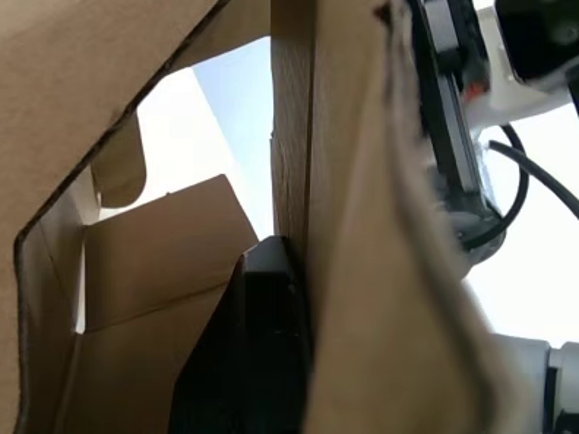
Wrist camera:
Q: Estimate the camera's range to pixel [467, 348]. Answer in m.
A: 0.048 m.
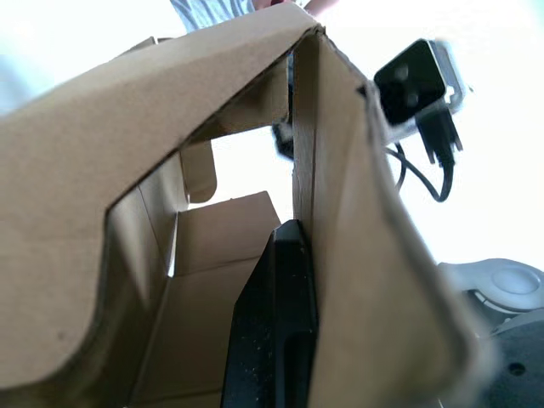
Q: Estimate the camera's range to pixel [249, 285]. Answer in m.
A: 0.069 m.
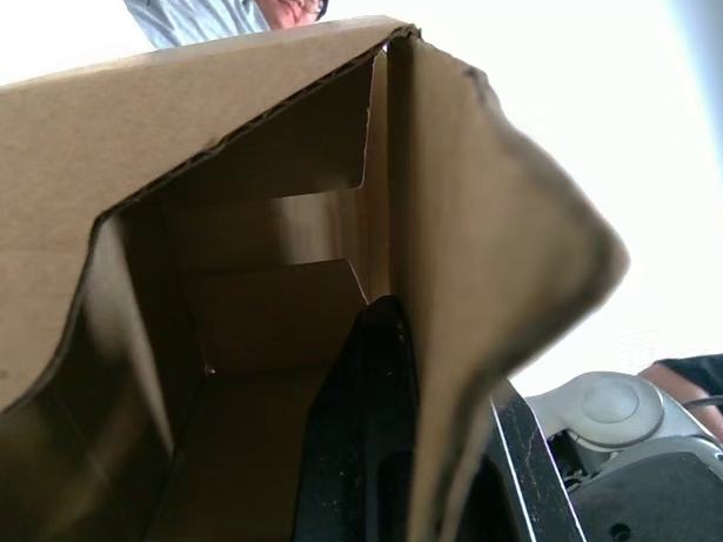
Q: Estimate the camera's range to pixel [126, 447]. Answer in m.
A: 0.096 m.
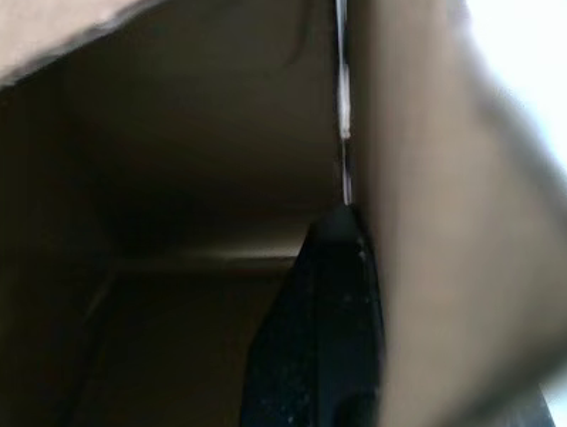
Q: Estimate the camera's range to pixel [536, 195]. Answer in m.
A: 0.044 m.
